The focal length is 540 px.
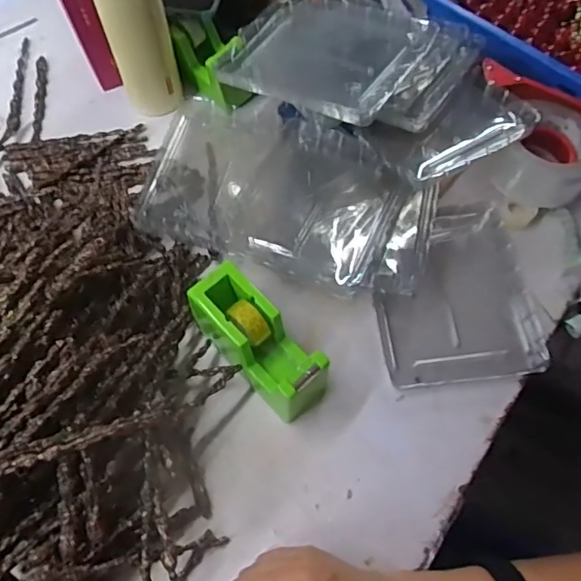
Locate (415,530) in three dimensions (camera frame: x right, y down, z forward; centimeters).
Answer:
(10.4, 20.0, 44.9)

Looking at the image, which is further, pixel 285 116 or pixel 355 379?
pixel 285 116

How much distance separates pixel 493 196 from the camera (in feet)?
1.87

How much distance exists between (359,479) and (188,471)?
146 mm

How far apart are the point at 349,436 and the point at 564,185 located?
330 mm

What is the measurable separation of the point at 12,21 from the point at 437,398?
0.69 meters

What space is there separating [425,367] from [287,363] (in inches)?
5.14

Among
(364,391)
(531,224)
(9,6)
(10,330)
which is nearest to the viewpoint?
(10,330)

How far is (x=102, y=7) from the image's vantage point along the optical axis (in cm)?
51.4

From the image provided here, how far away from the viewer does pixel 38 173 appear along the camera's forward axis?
1.915ft

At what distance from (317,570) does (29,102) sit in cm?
58.3

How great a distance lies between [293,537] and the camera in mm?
446

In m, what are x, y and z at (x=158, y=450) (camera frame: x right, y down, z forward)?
(-0.106, 0.127, 0.429)

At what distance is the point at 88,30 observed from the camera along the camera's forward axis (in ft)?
1.86

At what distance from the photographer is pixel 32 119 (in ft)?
2.02

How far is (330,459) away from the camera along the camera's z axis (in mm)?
474

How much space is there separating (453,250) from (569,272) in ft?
0.37

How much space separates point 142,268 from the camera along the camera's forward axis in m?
0.51

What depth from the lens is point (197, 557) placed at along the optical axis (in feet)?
1.41

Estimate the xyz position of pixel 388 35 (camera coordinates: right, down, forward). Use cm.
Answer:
(10.1, -26.1, 55.1)

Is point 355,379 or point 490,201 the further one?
point 490,201

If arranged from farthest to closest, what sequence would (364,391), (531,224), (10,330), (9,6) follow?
1. (9,6)
2. (531,224)
3. (364,391)
4. (10,330)

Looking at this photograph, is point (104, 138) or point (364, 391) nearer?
point (364, 391)
